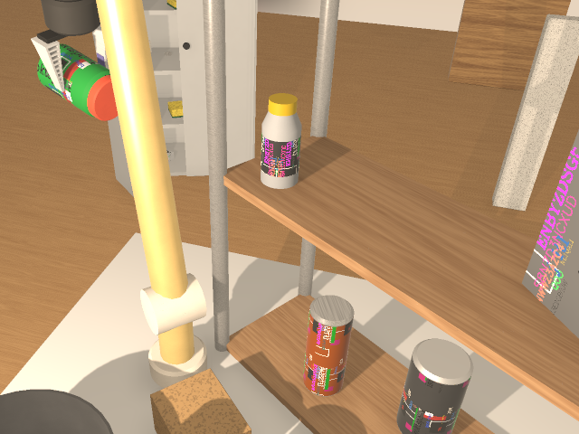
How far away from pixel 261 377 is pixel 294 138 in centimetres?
33.8

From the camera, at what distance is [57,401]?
59.7 centimetres

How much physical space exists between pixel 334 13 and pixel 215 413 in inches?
18.72

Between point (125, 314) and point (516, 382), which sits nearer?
point (516, 382)

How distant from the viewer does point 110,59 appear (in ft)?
1.85

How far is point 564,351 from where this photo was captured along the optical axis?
446 mm

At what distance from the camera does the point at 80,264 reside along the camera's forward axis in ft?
6.46

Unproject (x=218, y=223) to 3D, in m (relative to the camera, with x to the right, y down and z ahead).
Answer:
(-0.086, 0.008, 0.675)

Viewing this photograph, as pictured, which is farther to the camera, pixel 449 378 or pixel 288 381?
pixel 288 381

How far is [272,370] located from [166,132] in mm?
2114

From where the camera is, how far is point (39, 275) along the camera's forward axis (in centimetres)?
191.0

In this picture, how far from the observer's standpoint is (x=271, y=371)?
2.499ft

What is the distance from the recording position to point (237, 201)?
2362mm

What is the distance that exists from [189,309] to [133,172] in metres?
0.18

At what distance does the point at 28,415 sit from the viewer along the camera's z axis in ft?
1.99

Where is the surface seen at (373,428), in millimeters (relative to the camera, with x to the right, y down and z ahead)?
(102, 259, 698)

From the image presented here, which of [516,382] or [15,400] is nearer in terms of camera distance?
[15,400]
